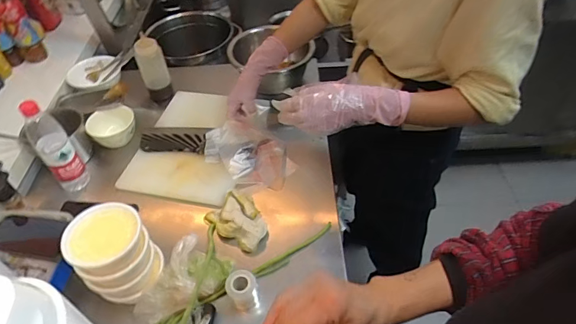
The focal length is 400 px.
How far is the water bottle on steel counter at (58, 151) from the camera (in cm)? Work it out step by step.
Edge pixels: (21, 101), (82, 189)
Real size: about 22.8 cm
Size in pixels = sqrt((82 - 21)^2 + (189 - 101)^2) = 107 px
Depth = focal length * real size / size in pixels = 400 * 22.8 / 107 = 85.2 cm
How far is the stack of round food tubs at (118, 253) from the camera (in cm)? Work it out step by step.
Edge pixels: (76, 215), (143, 294)
Real size: about 17.1 cm
Size in pixels = sqrt((143 - 76)^2 + (294 - 215)^2) = 104 px
Depth = focal length * real size / size in pixels = 400 * 17.1 / 104 = 65.8 cm
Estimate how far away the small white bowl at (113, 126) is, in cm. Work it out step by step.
Edge pixels: (84, 126), (135, 126)
Real size: about 12.6 cm
Size in pixels = 135 - 84 = 51 px
Depth = focal length * real size / size in pixels = 400 * 12.6 / 51 = 98.8 cm
